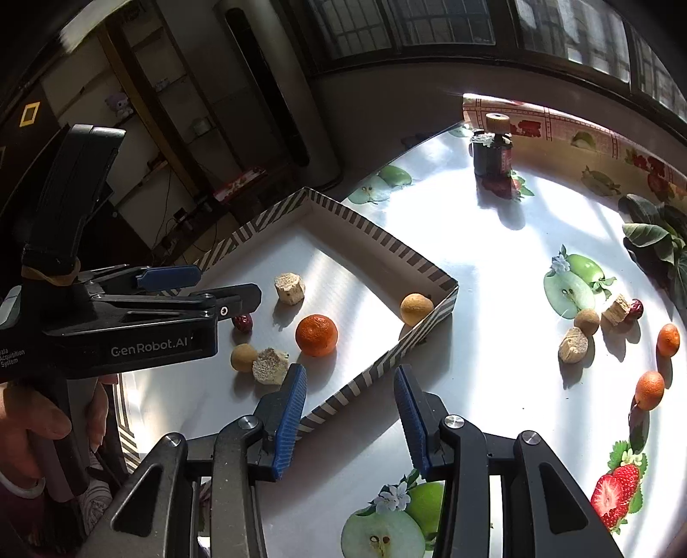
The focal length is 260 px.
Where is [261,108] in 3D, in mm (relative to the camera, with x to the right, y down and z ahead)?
(-566, -1325, 1355)

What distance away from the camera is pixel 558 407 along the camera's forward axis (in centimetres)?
13.6

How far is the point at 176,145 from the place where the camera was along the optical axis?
4.117 ft

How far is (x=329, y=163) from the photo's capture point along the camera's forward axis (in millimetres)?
1783

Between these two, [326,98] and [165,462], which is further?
[326,98]

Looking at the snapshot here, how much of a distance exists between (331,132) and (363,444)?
6.764 ft

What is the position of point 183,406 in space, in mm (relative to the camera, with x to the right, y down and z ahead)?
(-161, 101, 215)

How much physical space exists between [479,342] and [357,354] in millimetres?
98

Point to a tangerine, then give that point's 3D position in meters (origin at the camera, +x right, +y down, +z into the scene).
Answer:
(317,335), at (-0.021, 0.023, 0.195)

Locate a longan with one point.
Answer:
(586, 321)

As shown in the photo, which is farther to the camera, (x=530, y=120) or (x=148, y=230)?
(x=148, y=230)

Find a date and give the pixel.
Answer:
[636, 310]

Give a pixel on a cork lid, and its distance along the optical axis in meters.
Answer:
(497, 124), 0.234 meters

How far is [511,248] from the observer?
226mm

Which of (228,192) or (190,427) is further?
(228,192)

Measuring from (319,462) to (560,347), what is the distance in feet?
0.673

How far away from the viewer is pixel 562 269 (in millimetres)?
194

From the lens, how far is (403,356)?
19.5cm

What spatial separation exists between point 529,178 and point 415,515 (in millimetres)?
416

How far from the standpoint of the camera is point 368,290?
23.9 centimetres

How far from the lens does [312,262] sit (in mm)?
276
